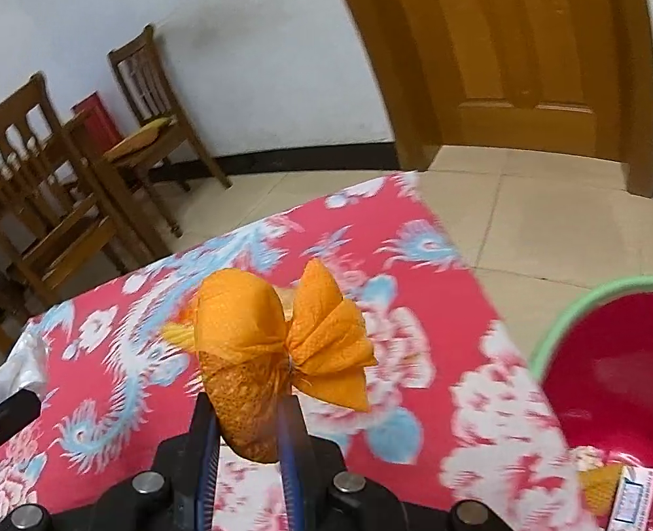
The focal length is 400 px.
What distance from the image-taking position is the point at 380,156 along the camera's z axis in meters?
1.574

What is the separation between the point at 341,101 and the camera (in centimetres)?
148.4

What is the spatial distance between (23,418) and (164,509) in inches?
6.32

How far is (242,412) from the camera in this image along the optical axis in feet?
0.336

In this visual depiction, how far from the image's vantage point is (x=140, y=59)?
1.605 metres

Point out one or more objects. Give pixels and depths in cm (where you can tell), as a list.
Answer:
- cloth [500,413]: 21.3 cm
- orange net [252,361]
- shared floral tablecloth [481,341]: 25.7 cm

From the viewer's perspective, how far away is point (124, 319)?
1.340 feet

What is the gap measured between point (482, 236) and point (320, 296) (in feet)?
3.719

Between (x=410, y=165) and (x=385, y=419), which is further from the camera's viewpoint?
(x=410, y=165)

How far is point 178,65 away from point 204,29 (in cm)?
28.1

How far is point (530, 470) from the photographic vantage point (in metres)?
0.181

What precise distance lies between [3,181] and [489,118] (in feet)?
5.439

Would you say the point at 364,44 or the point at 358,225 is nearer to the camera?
the point at 358,225

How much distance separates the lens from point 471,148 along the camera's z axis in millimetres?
1527

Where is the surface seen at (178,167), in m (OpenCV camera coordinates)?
(-0.823, -0.578, 2.150)

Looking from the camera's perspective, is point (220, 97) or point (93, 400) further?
point (220, 97)

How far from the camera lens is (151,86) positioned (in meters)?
1.691

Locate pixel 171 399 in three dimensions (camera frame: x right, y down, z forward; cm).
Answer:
(-12.4, 10.9, 29.6)
